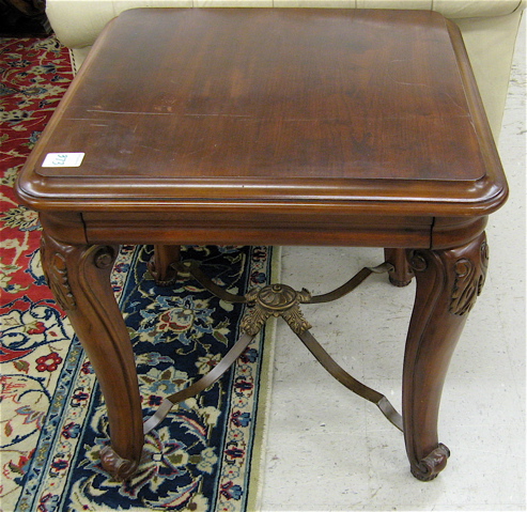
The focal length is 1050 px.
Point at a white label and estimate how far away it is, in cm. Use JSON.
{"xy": [63, 159], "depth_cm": 130.4}
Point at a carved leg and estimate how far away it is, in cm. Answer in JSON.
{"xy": [435, 342], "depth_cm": 139.6}
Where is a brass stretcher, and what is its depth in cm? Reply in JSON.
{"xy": [293, 319], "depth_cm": 167.1}
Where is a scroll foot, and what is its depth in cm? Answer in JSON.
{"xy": [431, 464], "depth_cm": 153.7}
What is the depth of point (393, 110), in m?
1.374
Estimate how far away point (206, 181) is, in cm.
126.2
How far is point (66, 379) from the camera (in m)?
1.735
